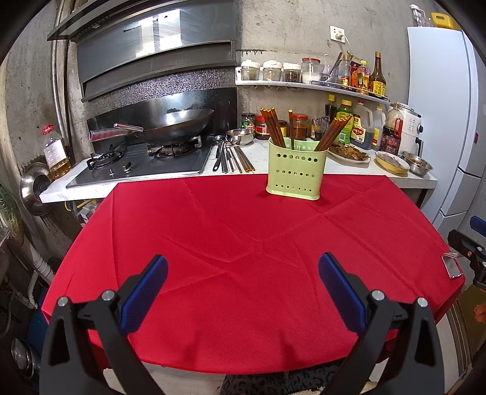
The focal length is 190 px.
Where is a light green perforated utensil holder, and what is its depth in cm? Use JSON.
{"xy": [296, 170], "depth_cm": 42.8}
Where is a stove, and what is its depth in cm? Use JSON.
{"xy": [100, 169], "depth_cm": 68.4}
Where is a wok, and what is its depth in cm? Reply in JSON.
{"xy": [172, 128], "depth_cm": 56.3}
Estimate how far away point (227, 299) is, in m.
0.259
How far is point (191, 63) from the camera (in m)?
0.662
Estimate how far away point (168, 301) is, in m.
0.251
